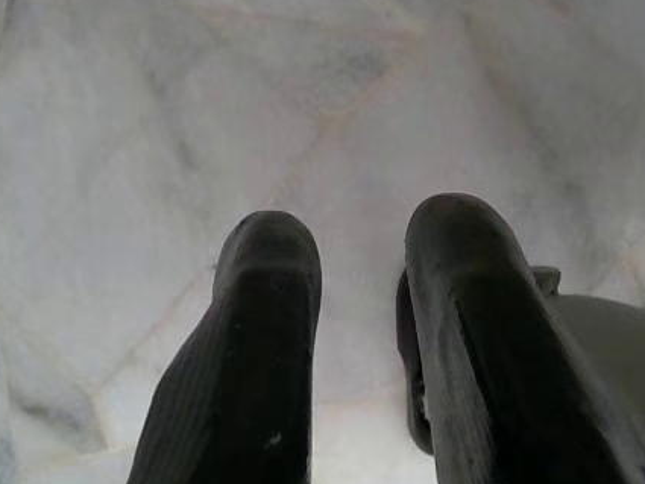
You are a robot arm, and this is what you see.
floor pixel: column 62, row 64
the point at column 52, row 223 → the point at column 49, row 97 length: 5.6 in.
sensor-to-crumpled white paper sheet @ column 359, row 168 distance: Not found.
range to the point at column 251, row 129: 26.2 in.
